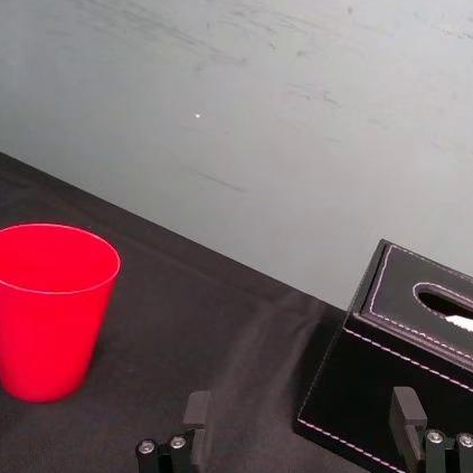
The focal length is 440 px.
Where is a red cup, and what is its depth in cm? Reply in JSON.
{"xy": [48, 306], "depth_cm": 19.5}
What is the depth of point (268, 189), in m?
0.70
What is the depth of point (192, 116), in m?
0.69
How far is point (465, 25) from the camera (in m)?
0.54
